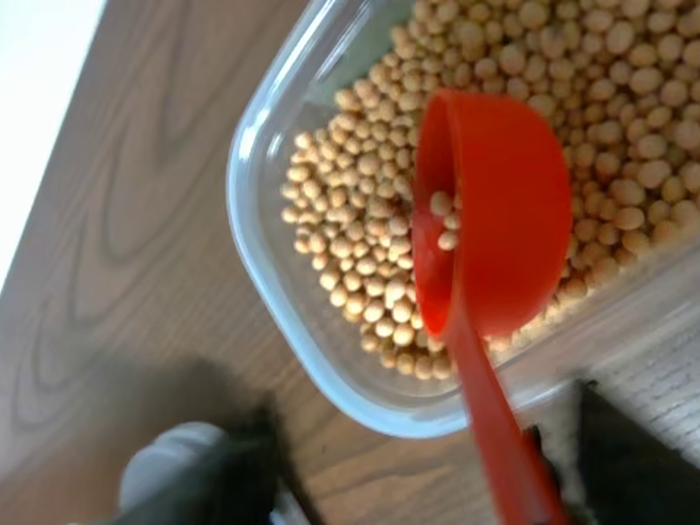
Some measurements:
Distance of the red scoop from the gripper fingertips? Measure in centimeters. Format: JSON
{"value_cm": 5.6}
